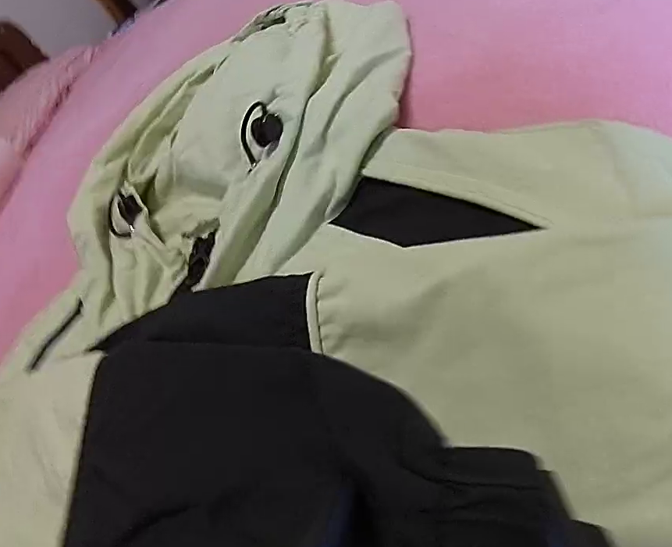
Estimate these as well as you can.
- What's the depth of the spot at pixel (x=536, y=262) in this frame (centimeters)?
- Somewhere near 13.1 centimeters.
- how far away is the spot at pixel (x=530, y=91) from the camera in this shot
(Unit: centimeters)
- Somewhere near 19.5 centimeters.
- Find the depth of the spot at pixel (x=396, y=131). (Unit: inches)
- Maybe 7.6 inches.
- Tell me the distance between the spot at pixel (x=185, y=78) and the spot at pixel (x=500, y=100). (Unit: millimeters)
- About 276 millimeters, straight-line.
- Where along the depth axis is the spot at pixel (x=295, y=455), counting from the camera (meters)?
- Estimated at 0.127 meters.
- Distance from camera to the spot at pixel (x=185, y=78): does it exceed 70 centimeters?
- No.
